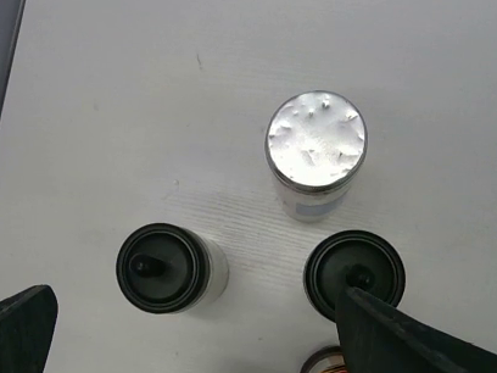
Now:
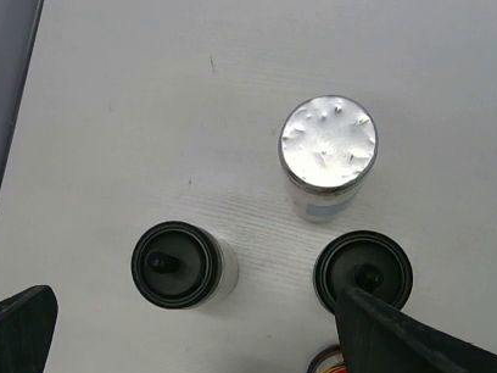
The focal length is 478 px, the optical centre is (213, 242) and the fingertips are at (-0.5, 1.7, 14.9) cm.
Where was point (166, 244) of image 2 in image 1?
[151, 247]
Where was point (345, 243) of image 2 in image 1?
[336, 242]
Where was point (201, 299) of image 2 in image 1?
[189, 302]
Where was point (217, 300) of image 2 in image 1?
[206, 303]
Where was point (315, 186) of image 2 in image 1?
[303, 185]
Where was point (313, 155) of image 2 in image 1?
[301, 153]
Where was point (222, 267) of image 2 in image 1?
[210, 269]
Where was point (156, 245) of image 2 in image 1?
[141, 248]
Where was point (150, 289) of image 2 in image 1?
[136, 293]
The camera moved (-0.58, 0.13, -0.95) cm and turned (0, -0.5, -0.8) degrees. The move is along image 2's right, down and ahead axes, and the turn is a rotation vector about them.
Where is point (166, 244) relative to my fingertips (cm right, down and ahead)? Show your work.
In image 1: (151, 247)
Lens distortion: small, but there's too little parallax to triangulate reliably
Depth: about 33.1 cm
Right of the camera = (x - centre x) * depth / focal length = (166 - 213) * 33.1 / 478 = -3.3 cm
Down from the camera = (y - centre y) * depth / focal length = (244 - 242) * 33.1 / 478 = 0.1 cm
Offset = (right, down, depth) - fingertips = (-3.3, 0.1, 33.1) - (-0.5, 1.7, 14.9) = (-2.8, -1.6, 18.2) cm
Would closing now pinch that exact spot? no
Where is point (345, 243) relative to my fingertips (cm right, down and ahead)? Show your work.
In image 1: (336, 242)
Lens distortion: small
With the camera's turn undone = (336, 242) rotated by (0, 0.5, 0.8) degrees = (340, 244)
Shift in x = 340 - 345 = -5 px, too small to triangulate
Depth: about 31.2 cm
Right of the camera = (x - centre x) * depth / focal length = (345 - 213) * 31.2 / 478 = 8.6 cm
Down from the camera = (y - centre y) * depth / focal length = (243 - 242) * 31.2 / 478 = 0.1 cm
Offset = (right, down, depth) - fingertips = (8.6, 0.1, 31.2) - (-0.5, 1.7, 14.9) = (9.1, -1.6, 16.3) cm
Would closing now pinch that exact spot? no
